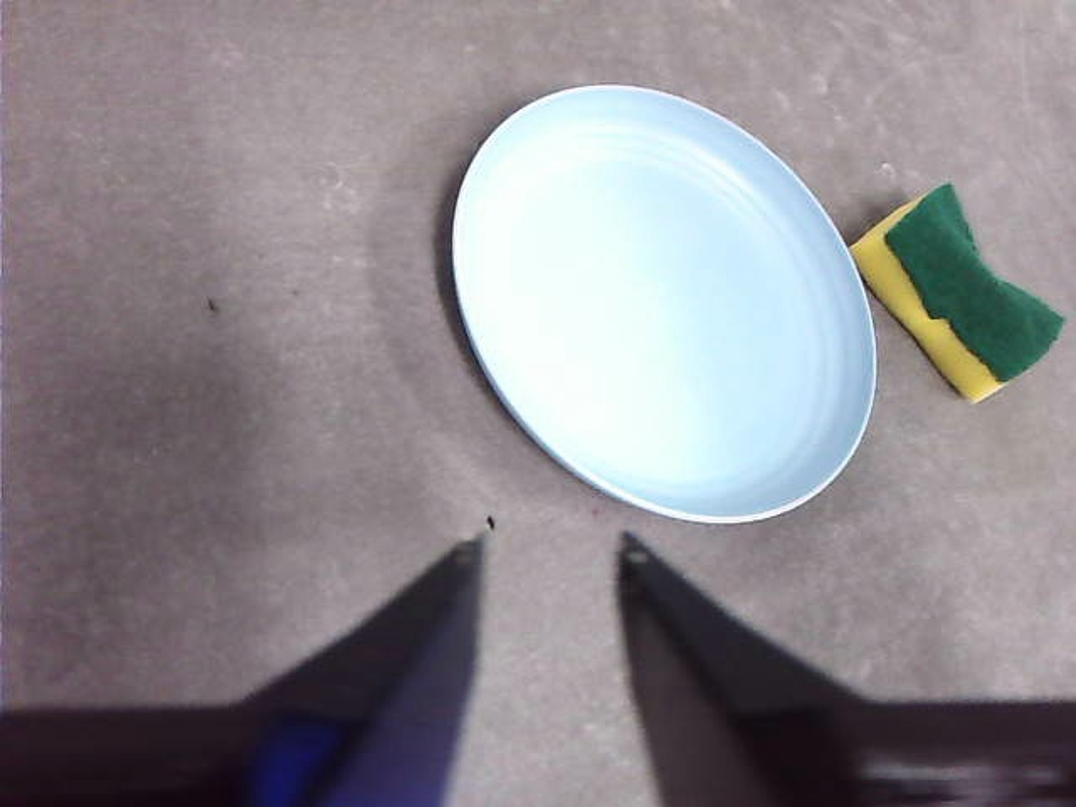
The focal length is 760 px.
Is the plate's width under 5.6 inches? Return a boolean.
false

